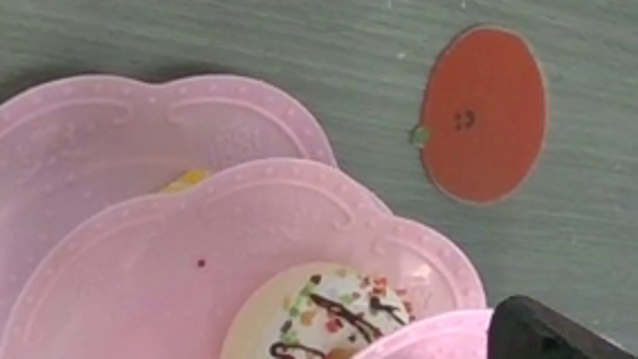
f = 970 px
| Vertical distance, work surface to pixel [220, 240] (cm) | 10.7 |
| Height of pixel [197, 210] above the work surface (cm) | 11.1 |
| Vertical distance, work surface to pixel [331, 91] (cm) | 0.0 |
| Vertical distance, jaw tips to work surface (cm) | 25.1 |
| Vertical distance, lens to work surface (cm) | 38.2 |
